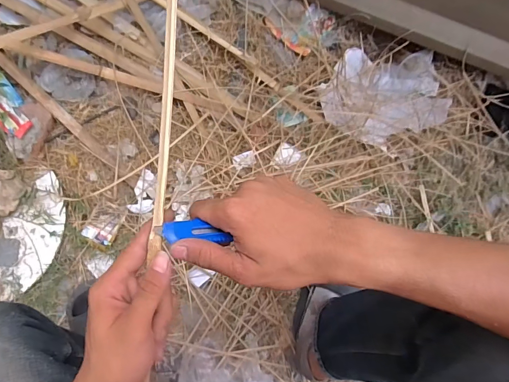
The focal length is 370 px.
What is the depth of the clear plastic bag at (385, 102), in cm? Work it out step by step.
Edge pixels: (319, 98), (451, 99)
True span ≈ 31.0 cm
Span in pixels = √((451 − 319)² + (99 − 98)²) = 132 px
Depth = focal length × true span ÷ span in pixels = 370 × 31.0 ÷ 132 = 86.9 cm
